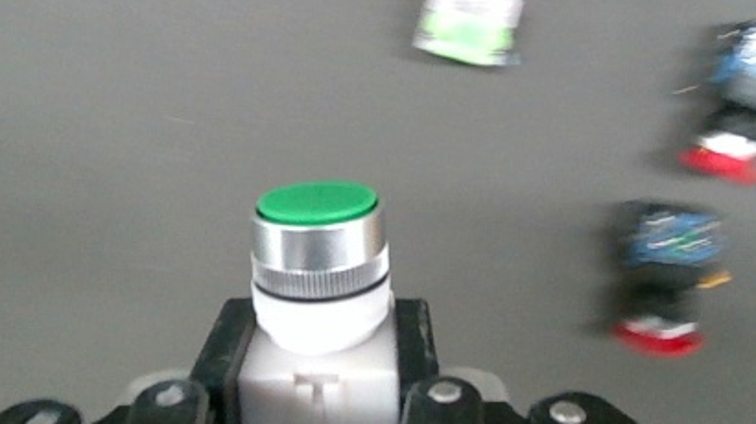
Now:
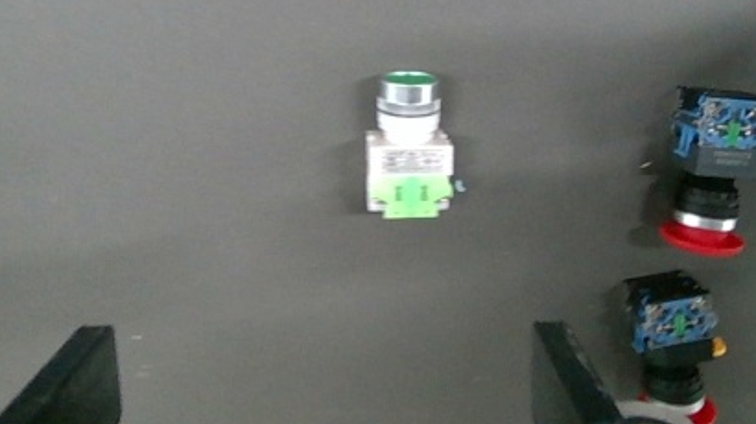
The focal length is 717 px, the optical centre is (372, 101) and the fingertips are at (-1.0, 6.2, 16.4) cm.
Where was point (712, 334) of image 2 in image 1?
[716, 261]
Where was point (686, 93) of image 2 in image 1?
[741, 26]
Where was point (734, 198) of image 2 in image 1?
out of view
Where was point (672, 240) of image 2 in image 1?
[693, 164]
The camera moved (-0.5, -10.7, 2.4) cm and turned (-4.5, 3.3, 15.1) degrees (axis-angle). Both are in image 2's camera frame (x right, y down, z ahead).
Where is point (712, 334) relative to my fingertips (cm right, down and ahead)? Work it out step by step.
Match in image 1: (716, 261)
Lens distortion: small
With the camera's turn undone = (716, 261) rotated by (4.5, -3.3, -15.1) degrees = (685, 114)
Parallax in y = 114 - 334 = -220 px
Pixels from centre = 114 - 101 = 13 px
Depth = (focal length * move down - pixels from centre * move ahead) / parallax = (717 * (-10.7) - 13 * 2.4) / (-220) = (-7671.9 - 31.2) / (-220) = -7703.1 / (-220) = 35.0 cm
Right of the camera: about 16.8 cm
Down from the camera: about 11.5 cm
From the fingertips = (right, down, depth) - fingertips = (16.8, 11.5, 35.0) - (-1.0, 6.2, 16.4) = (17.8, 5.3, 18.6) cm
Between the fingers? no
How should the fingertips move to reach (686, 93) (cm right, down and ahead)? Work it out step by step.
Match in image 1: (741, 26)
Lens distortion: small
With the camera's turn undone = (741, 26) rotated by (4.5, -3.3, -15.1) degrees = (657, -116)
Parallax in y = -116 - 93 = -209 px
Pixels from centre = -116 - 101 = -217 px
Depth = (focal length * move down - pixels from centre * move ahead) / parallax = (717 * (-10.7) - (-217) * 2.4) / (-209) = (-7671.9 - (-520.8)) / (-209) = -7151.1 / (-209) = 34.2 cm
Right of the camera = (x - centre x) * depth / focal length = (686 - 372) * 34.2 / 717 = 15.0 cm
Down from the camera = (y - centre y) * depth / focal length = (93 - 101) * 34.2 / 717 = -0.4 cm
From the fingertips = (right, down, depth) - fingertips = (15.0, -0.4, 34.2) - (-1.0, 6.2, 16.4) = (16.0, -6.6, 17.8) cm
Between the fingers? no
